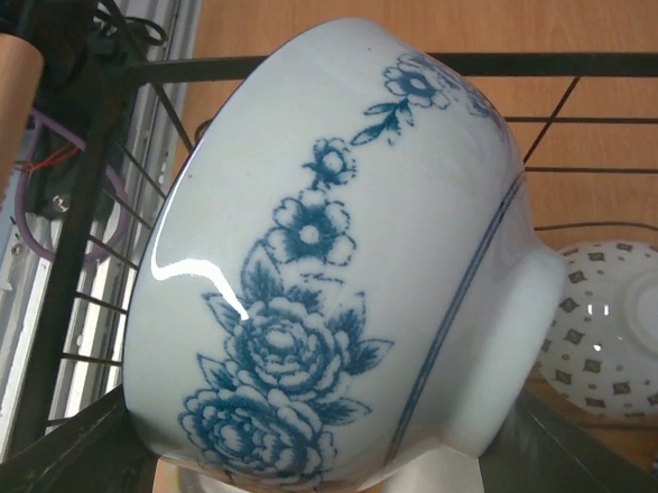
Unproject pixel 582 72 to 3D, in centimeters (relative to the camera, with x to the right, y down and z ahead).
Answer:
(12.2, -8.4, 21.4)

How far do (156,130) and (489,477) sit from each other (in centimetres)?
38.1

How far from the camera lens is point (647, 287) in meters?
0.246

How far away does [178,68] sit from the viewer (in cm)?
21.8

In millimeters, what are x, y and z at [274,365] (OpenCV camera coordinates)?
(-8, 18, 66)

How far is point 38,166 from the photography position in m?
0.348

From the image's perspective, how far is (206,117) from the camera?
1.261 feet

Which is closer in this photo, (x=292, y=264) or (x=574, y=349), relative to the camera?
(x=292, y=264)

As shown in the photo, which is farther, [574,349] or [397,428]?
[574,349]

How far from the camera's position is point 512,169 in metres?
0.083

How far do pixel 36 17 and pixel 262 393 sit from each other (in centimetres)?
28.5

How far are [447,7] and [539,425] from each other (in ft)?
1.435

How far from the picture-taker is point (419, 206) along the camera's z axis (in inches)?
2.70

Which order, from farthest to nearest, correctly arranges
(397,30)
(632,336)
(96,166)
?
(397,30) → (632,336) → (96,166)

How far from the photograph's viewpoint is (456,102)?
0.255 feet

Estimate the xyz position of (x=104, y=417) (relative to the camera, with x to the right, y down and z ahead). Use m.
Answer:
(-0.038, 0.029, 0.074)

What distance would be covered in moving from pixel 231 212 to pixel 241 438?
0.122 ft

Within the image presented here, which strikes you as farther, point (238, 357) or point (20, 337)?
point (20, 337)

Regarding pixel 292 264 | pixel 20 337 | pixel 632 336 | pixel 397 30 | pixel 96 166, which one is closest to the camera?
pixel 292 264

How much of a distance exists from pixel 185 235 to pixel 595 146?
39.2 centimetres

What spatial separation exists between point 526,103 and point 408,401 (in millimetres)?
375

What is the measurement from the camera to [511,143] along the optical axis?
87 millimetres

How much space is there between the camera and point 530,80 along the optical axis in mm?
388
